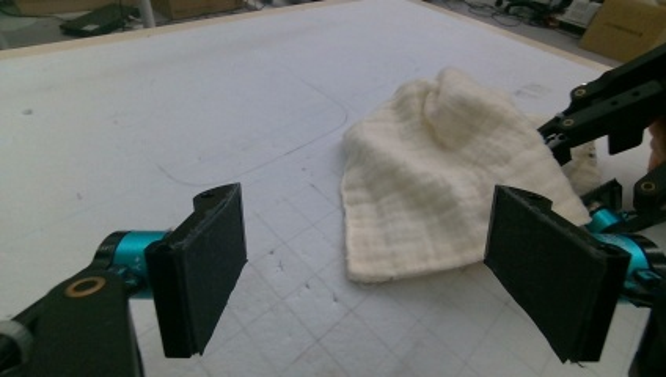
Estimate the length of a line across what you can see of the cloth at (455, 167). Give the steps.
Actual span ≈ 17.2 cm
Edges: (341, 188), (592, 142)
Span in the image = sqrt((592 - 341)^2 + (188 - 142)^2) = 255 px
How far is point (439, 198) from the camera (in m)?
0.179
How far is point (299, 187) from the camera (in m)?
0.205
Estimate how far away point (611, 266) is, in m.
0.061
